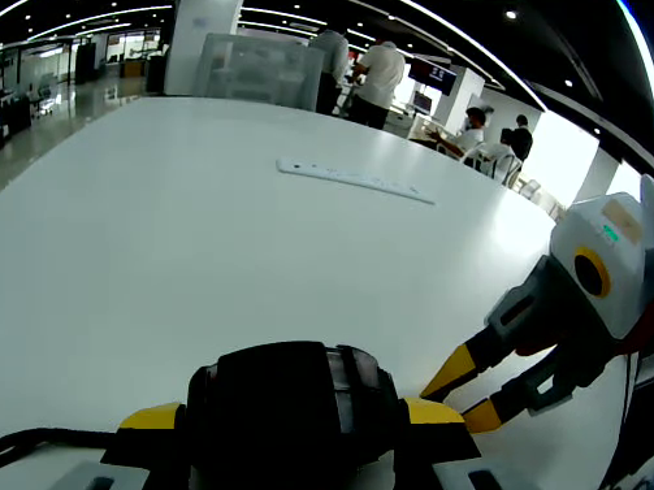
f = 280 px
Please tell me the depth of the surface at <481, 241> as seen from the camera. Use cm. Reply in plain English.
Looking through the camera, the surface at <481, 241> is about 42.3 cm away.

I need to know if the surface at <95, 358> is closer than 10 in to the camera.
Yes.

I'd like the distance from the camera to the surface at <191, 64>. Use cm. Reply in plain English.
Looking through the camera, the surface at <191, 64> is about 373.2 cm away.

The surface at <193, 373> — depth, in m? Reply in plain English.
The surface at <193, 373> is at a depth of 0.133 m.

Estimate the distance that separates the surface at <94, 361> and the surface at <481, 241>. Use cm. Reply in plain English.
Straight-line distance, the surface at <94, 361> to the surface at <481, 241>: 51.8 cm.

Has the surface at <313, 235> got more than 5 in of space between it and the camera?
Yes.

